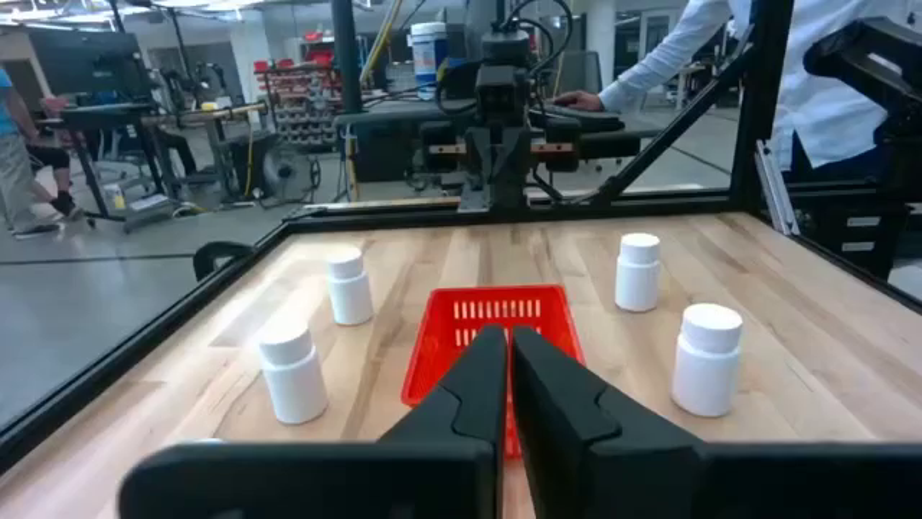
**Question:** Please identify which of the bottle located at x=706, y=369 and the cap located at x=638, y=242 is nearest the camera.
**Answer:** The bottle

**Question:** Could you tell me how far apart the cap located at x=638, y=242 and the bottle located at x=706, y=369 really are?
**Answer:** Approx. 0.116 m

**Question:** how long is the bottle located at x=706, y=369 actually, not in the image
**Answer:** Approx. 0.067 m

